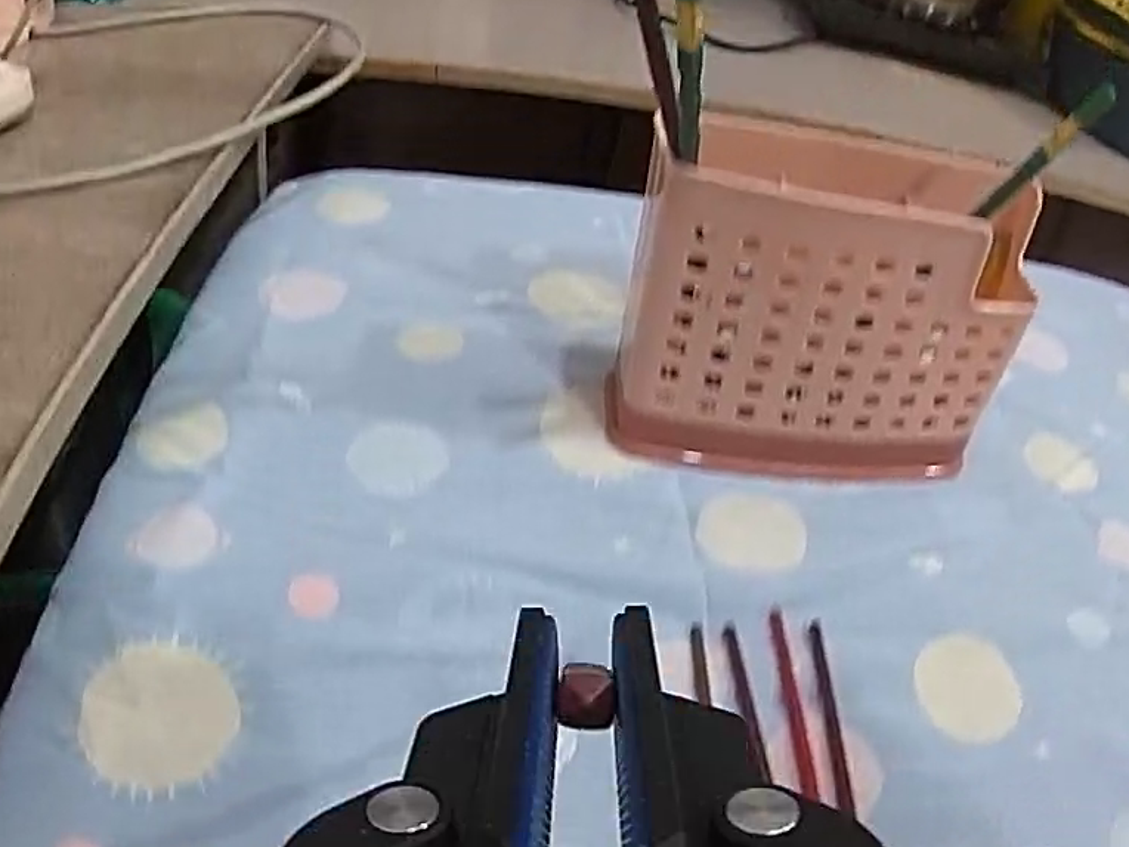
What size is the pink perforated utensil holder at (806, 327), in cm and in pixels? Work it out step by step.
Actual size ≈ 16.2 cm
Opposite edges: (800, 476), (854, 136)
Size in pixels = √((854 - 800)² + (476 - 136)²) = 344 px
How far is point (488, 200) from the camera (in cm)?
58.7
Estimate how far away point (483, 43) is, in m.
0.713
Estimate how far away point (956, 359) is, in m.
0.395
